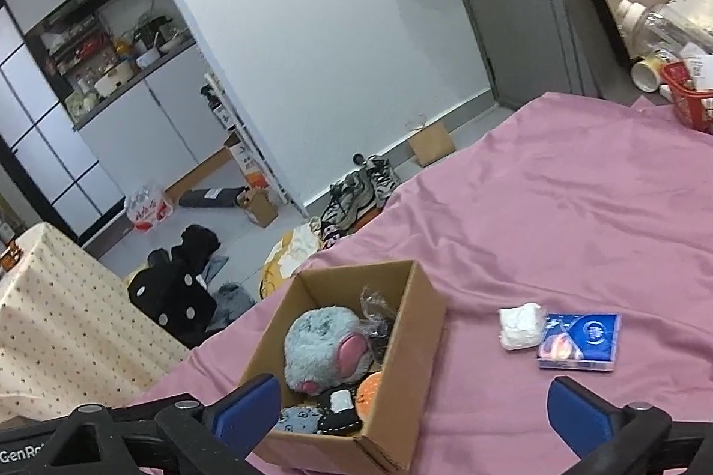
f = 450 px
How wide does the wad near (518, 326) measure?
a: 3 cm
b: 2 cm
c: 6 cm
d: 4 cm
d
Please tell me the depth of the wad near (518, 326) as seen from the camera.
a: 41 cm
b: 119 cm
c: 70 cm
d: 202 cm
a
